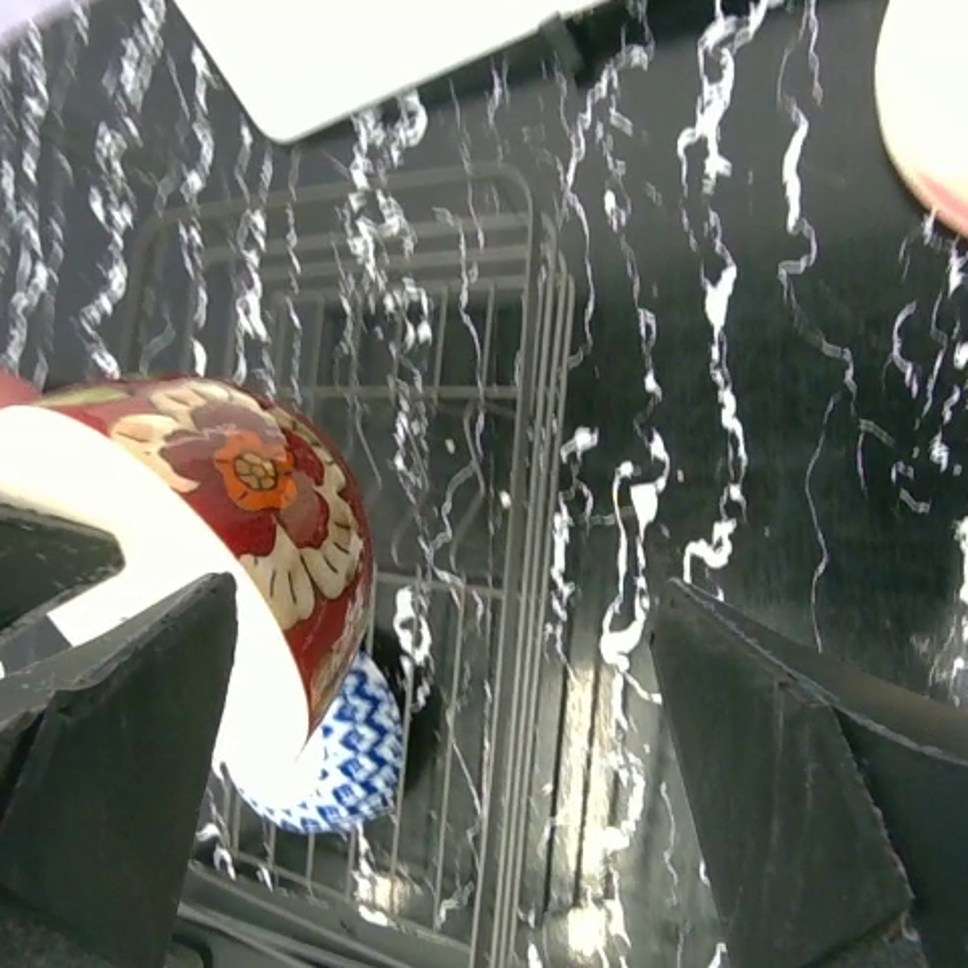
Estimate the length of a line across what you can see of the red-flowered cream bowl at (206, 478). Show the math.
Physical span ≈ 9.7 cm
Edges: (33, 401), (349, 664)
Span in pixels = √((349 − 33)² + (664 − 401)²) = 411 px
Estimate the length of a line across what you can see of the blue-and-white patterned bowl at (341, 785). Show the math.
Physical span ≈ 8.9 cm
Edges: (287, 827), (397, 706)
Span in pixels = √((397 − 287)² + (827 − 706)²) = 164 px
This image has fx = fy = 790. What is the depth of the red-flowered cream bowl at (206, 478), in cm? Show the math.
Depth = focal length × physical span / span in pixels = 790 × 9.7 / 411 = 18.6 cm
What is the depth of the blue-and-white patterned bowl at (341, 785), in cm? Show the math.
Depth = focal length × physical span / span in pixels = 790 × 8.9 / 164 = 42.9 cm
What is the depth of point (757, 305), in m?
0.389
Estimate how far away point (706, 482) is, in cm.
39.6
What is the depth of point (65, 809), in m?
0.085
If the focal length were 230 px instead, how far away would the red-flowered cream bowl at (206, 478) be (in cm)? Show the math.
Depth = focal length × physical span / span in pixels = 230 × 9.7 / 411 = 5.4 cm
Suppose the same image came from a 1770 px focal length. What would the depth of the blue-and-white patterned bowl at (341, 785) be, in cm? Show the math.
Depth = focal length × physical span / span in pixels = 1770 × 8.9 / 164 = 96.1 cm
